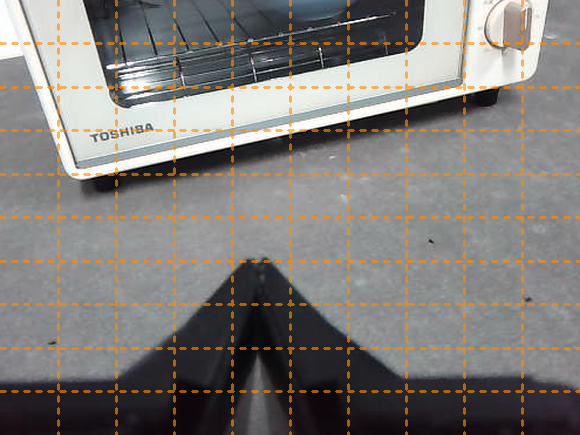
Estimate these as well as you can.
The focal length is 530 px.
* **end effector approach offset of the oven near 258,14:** 0.257 meters
